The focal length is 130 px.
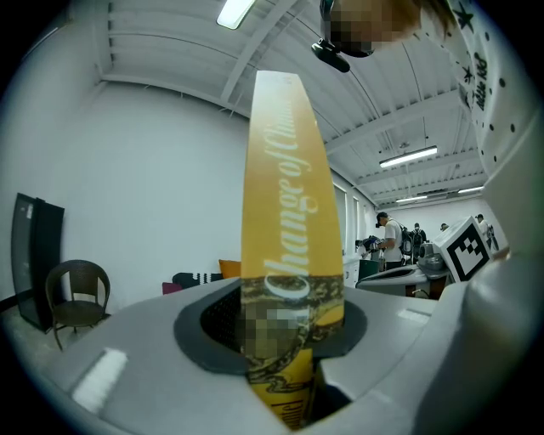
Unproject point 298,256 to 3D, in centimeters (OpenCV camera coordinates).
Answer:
(1.3, 2.0, 6.0)

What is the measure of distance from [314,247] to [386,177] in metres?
4.03

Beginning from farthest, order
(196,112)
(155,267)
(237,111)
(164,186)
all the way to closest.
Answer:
(237,111)
(196,112)
(164,186)
(155,267)

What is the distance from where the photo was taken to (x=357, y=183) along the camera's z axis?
128.69 inches

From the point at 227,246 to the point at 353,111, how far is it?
2.48 metres

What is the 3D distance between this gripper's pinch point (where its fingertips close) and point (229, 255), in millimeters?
1328

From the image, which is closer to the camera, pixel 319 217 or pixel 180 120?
pixel 319 217

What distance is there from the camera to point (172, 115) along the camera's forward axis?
1043 millimetres

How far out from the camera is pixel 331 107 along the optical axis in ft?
4.56

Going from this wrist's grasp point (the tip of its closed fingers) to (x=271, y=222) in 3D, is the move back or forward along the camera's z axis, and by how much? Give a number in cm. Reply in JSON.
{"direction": "back", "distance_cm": 4.6}

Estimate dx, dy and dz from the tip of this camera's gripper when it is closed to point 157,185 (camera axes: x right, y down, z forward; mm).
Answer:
(-1091, -344, 858)

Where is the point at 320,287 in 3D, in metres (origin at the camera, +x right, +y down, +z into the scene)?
(0.024, 0.036, 0.057)

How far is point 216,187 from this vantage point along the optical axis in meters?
1.31

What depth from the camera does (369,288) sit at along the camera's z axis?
144 mm

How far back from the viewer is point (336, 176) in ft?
9.64

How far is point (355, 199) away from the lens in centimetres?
375.4

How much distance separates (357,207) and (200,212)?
433.9 cm

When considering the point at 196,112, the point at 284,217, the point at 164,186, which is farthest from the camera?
the point at 196,112

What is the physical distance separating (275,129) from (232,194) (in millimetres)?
1413

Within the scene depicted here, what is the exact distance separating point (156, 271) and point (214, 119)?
1841mm

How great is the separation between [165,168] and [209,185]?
490 millimetres

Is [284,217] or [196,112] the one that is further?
[196,112]

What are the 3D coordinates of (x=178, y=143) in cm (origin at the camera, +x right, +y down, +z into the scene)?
(-99.8, -78.8, 109.5)

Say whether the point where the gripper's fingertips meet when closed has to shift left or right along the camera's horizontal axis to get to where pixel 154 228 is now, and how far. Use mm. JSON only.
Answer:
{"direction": "left", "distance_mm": 1072}

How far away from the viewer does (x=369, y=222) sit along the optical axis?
4.14m

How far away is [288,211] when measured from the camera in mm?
65
